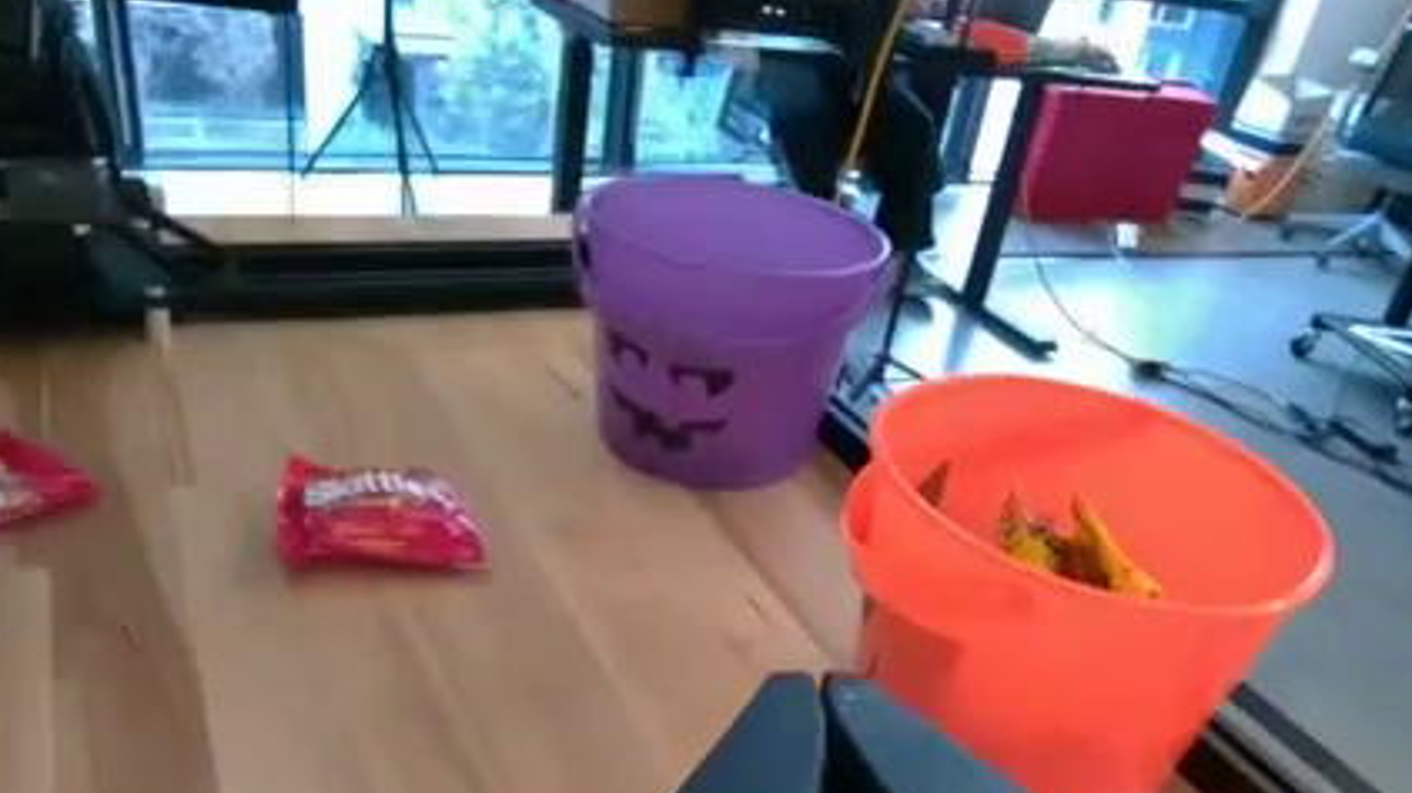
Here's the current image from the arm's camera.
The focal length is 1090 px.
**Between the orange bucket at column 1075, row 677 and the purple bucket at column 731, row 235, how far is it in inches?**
About 13.5 in.

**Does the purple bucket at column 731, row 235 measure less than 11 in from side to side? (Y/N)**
Y

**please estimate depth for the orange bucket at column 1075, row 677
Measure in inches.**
Around 12.0 in.

